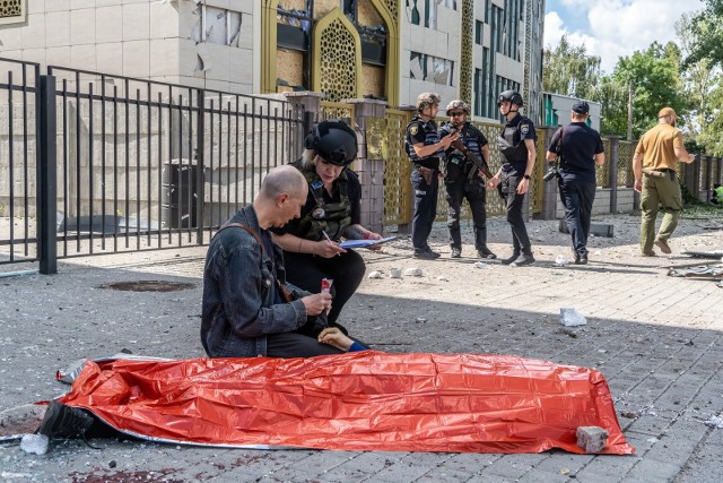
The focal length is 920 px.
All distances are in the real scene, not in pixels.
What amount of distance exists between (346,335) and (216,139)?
11.1 metres

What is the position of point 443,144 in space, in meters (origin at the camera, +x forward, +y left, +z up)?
(11.60, -1.03, 1.22)

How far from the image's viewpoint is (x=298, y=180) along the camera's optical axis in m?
4.50

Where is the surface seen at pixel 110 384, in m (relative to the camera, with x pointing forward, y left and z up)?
(4.15, 1.13, -0.64)

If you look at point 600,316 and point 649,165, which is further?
point 649,165

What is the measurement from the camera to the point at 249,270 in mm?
4320

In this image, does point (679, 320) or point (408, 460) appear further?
point (679, 320)

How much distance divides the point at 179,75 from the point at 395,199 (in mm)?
5506

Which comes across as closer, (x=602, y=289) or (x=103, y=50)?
(x=602, y=289)

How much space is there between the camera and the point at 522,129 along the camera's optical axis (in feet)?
37.7

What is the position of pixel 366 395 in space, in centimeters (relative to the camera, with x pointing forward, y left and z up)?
(420, -2, -70)

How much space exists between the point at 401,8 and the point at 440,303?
18.4 m

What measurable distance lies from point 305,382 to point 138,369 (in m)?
0.80

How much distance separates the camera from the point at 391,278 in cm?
1046

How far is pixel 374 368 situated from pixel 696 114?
78.8 meters

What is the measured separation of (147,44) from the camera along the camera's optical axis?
18.9m

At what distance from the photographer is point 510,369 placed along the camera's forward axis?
4.29m

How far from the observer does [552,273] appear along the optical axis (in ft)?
36.7

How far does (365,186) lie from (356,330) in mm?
8003

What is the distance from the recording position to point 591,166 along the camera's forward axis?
12117 mm

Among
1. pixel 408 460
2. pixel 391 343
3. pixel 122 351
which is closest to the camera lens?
pixel 408 460

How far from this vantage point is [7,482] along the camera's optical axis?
139 inches

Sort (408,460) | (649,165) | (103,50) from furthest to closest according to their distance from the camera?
(103,50), (649,165), (408,460)
